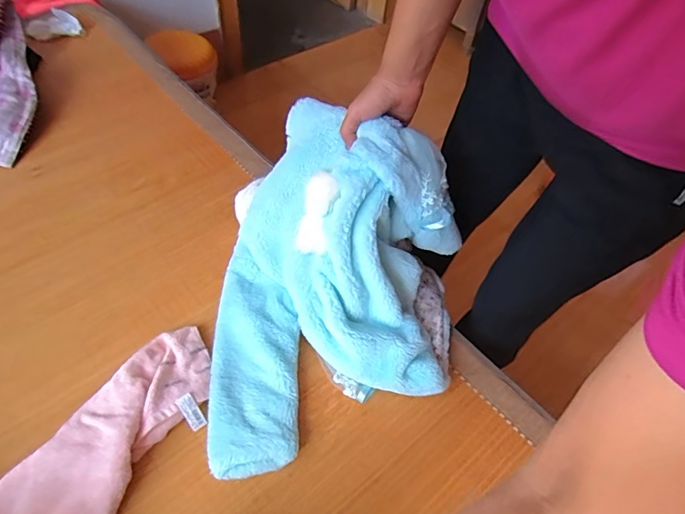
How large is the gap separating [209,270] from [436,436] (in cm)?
45.2

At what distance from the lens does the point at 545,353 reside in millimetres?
1303

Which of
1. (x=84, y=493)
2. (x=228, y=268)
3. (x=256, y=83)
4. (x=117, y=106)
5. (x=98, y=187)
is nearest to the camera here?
(x=84, y=493)

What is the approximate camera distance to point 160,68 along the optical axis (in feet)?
3.587

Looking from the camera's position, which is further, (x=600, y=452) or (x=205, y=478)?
(x=205, y=478)

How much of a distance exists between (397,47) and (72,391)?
626 millimetres

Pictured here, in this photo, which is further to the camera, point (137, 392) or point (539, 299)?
point (539, 299)

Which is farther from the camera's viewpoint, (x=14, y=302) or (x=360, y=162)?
(x=14, y=302)

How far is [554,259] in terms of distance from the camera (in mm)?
591

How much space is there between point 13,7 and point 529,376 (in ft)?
5.192

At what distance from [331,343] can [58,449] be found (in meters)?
0.371

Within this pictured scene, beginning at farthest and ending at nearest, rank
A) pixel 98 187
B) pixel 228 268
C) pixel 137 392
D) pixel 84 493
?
1. pixel 98 187
2. pixel 228 268
3. pixel 137 392
4. pixel 84 493

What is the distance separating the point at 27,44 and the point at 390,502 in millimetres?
1205

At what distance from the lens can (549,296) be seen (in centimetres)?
64.3

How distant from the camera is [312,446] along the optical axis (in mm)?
605

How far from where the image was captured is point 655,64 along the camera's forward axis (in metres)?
0.244

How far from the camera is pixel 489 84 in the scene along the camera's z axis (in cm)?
66.3

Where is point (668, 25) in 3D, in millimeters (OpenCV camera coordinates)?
(150, -106, 222)

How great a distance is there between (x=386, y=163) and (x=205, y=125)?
22.29 inches

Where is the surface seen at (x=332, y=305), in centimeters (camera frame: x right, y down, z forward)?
(-1.4, 7.0, 64.1)

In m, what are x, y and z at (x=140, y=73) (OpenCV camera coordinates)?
(-0.478, -0.430, 1.094)

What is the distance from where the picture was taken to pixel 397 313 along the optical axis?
25.82 inches

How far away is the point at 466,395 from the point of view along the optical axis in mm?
668
